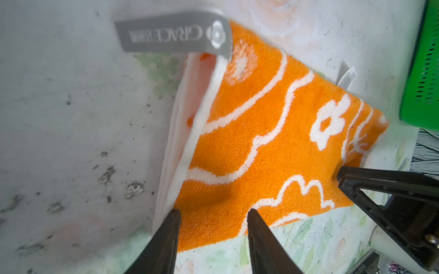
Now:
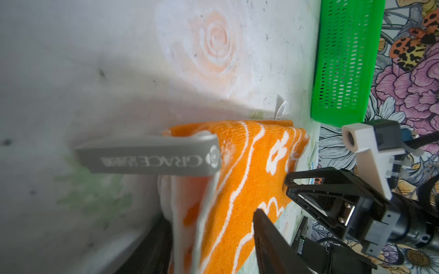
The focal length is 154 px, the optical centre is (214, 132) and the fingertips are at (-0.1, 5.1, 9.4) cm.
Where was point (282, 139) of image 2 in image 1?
[338, 103]
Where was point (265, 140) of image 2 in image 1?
[313, 91]
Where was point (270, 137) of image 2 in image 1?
[320, 89]
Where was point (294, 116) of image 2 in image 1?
[371, 101]
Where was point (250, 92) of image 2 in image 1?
[310, 43]
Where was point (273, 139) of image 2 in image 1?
[324, 94]
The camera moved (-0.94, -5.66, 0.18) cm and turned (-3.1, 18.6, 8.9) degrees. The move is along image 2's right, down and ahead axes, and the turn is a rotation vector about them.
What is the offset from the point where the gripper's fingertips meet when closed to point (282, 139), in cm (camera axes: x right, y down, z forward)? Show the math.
In image 1: (338, 103)
Lens distortion: small
Without the rotation = (338, 103) rotated by (3.1, -18.6, -8.9) degrees = (267, 87)
Disparity in y = 87 − 139 = -52 px
Pixels from centre = 87 − 132 = -45 px
Depth = (focal length × move down − pixels from centre × move ahead) ÷ disparity = (154 × (-5.66) − (-45) × 0.18) ÷ (-52) = (-871.64 − (-8.1)) ÷ (-52) = -863.54 ÷ (-52) = 16.6 cm
Right of the camera = (x − centre x) × depth ÷ focal length = (282 − 214) × 16.6 ÷ 154 = 7.3 cm
Down from the camera = (y − centre y) × depth ÷ focal length = (139 − 132) × 16.6 ÷ 154 = 0.8 cm
Offset = (right, down, depth) − fingertips = (7.3, 0.8, 16.6) − (-0.1, 5.1, 9.4) = (7.4, -4.3, 7.2) cm
Between the fingers? no
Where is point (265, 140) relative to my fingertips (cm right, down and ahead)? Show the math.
In image 1: (313, 91)
Lens distortion: small
Without the rotation = (313, 91) rotated by (3.1, -18.6, -8.9) degrees = (247, 78)
Disparity in y = 78 − 140 = -62 px
Pixels from centre = 78 − 132 = -54 px
Depth = (focal length × move down − pixels from centre × move ahead) ÷ disparity = (154 × (-5.66) − (-54) × 0.18) ÷ (-62) = (-871.64 − (-9.72)) ÷ (-62) = -861.92 ÷ (-62) = 13.9 cm
Right of the camera = (x − centre x) × depth ÷ focal length = (265 − 214) × 13.9 ÷ 154 = 4.6 cm
Down from the camera = (y − centre y) × depth ÷ focal length = (140 − 132) × 13.9 ÷ 154 = 0.7 cm
Offset = (right, down, depth) − fingertips = (4.6, 0.7, 13.9) − (-0.1, 5.1, 9.4) = (4.7, -4.4, 4.5) cm
Between the fingers? no
